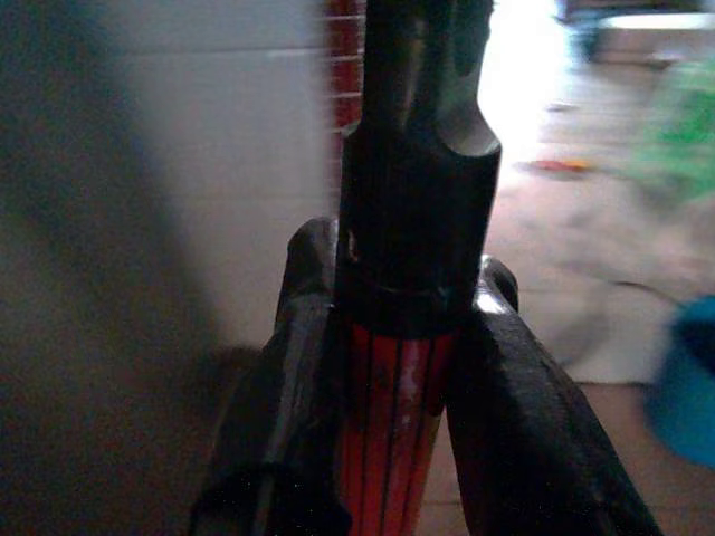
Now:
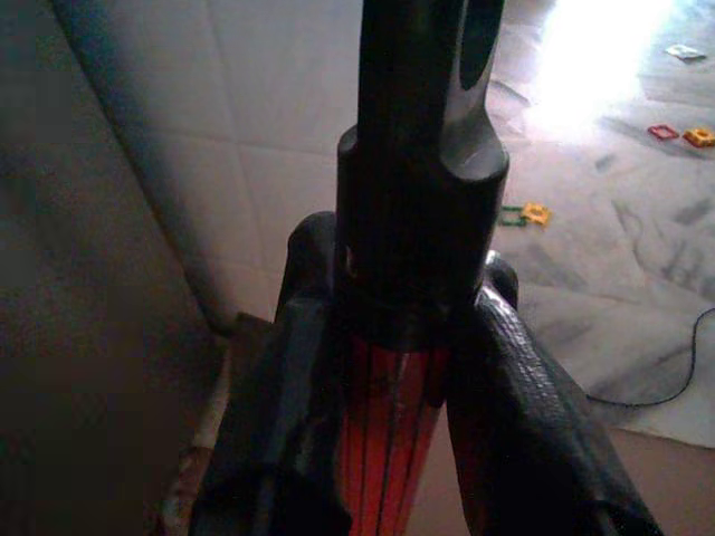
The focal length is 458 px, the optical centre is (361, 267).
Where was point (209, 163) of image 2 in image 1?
[211, 214]
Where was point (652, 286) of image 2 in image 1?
[563, 278]
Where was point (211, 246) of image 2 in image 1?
[212, 283]
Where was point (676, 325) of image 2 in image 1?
[584, 303]
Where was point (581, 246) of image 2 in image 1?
[503, 257]
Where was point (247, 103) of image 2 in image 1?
[239, 165]
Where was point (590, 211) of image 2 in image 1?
[506, 231]
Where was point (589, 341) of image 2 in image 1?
hidden
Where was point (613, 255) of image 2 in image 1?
[529, 260]
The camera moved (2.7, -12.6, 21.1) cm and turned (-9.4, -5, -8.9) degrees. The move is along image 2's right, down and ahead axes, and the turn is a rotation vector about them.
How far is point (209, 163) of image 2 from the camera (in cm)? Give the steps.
Same point in image 1: (211, 214)
Lens distortion: small
With the camera's turn undone = (211, 214) rotated by (9.4, 5, 8.9) degrees = (265, 118)
Disparity in x = 265 − 209 = 56 px
Pixels from centre = 265 − 361 = -96 px
Depth = (focal length × move right − pixels from centre × move ahead) ÷ disparity = (458 × 2.7 − (-96) × 21.1) ÷ 56 = (1236.6 − (-2025.6)) ÷ 56 = 3262.2 ÷ 56 = 58.3 cm
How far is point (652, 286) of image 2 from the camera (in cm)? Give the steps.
Same point in image 1: (563, 278)
Lens distortion: small
With the camera's turn undone = (563, 278) rotated by (9.4, 5, 8.9) degrees = (615, 238)
Disparity in y = 238 − 286 = -48 px
Pixels from centre = 238 − 267 = -29 px
Depth = (focal length × move down − pixels from centre × move ahead) ÷ disparity = (458 × (-12.6) − (-29) × 21.1) ÷ (-48) = (-5770.8 − (-611.9)) ÷ (-48) = -5158.9 ÷ (-48) = 107.5 cm
